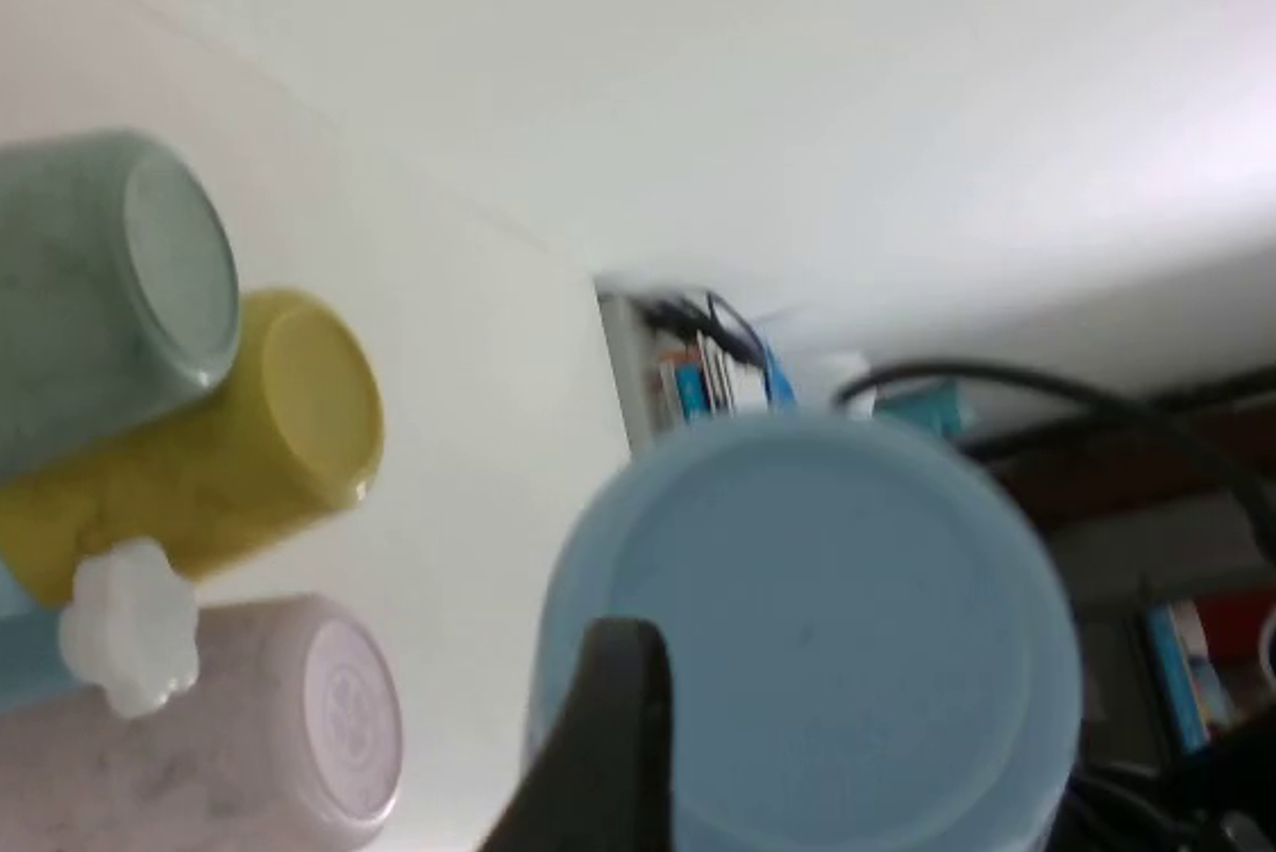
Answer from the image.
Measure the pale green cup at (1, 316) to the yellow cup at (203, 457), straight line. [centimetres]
Roughly 6.3 centimetres.

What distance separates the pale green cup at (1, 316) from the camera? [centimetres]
Roughly 27.4 centimetres.

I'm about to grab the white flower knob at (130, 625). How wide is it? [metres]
Roughly 0.028 metres.

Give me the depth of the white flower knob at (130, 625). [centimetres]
Roughly 26.0 centimetres.

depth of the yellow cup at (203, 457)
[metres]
Roughly 0.322 metres.

